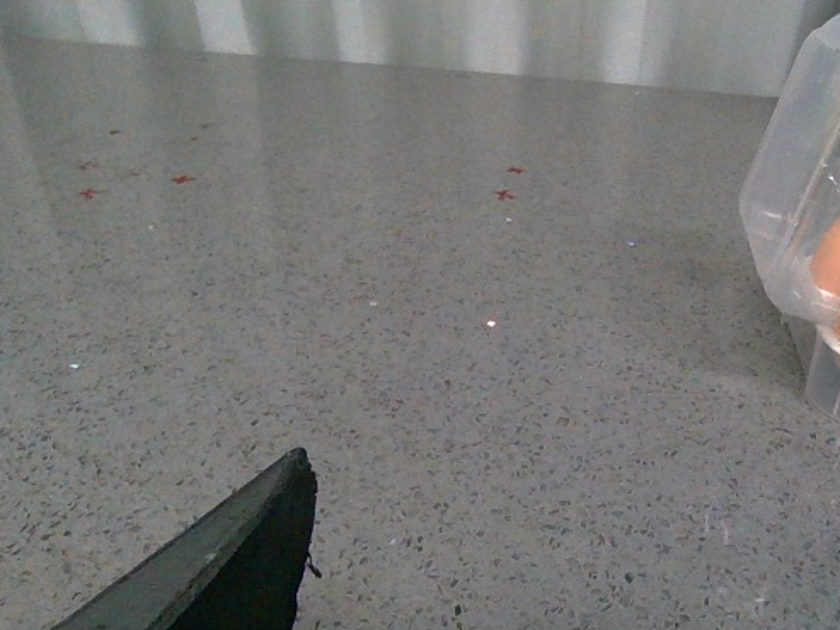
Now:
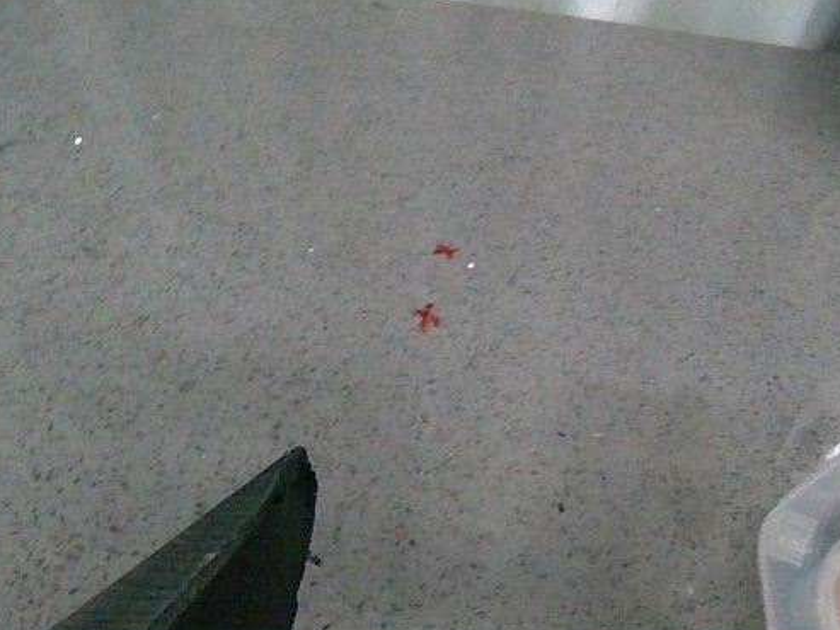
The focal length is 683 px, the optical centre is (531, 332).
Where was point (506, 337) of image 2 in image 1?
[563, 203]
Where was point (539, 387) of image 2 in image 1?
[588, 223]
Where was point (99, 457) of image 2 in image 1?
[279, 238]
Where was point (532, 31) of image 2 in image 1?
[576, 84]
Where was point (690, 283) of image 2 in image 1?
[701, 186]
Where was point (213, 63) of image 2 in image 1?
[343, 95]
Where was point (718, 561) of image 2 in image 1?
[726, 294]
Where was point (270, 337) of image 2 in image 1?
[392, 199]
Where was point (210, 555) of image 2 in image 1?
on the gripper
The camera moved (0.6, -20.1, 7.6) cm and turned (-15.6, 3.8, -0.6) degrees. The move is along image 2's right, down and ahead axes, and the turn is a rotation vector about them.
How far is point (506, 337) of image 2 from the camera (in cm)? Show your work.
Same point in image 1: (563, 203)
Lens distortion: small
With the camera's turn undone = (563, 203) rotated by (15.6, -3.8, 0.6) degrees = (521, -5)
Shift in y = -5 − 337 = -342 px
Pixels from centre = -5 − 332 = -337 px
Depth = (focal length × move down − pixels from centre × move ahead) ÷ shift = (683 × (-20.1) − (-337) × 7.6) ÷ (-342) = (-13728.3 − (-2561.2)) ÷ (-342) = -11167.1 ÷ (-342) = 32.7 cm
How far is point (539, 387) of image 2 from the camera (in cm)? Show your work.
Same point in image 1: (588, 223)
Lens distortion: small
With the camera's turn undone = (588, 223) rotated by (15.6, -3.8, 0.6) degrees = (547, 19)
Shift in y = 19 − 387 = -368 px
Pixels from centre = 19 − 332 = -313 px
Depth = (focal length × move down − pixels from centre × move ahead) ÷ shift = (683 × (-20.1) − (-313) × 7.6) ÷ (-368) = (-13728.3 − (-2378.8)) ÷ (-368) = -11349.5 ÷ (-368) = 30.8 cm
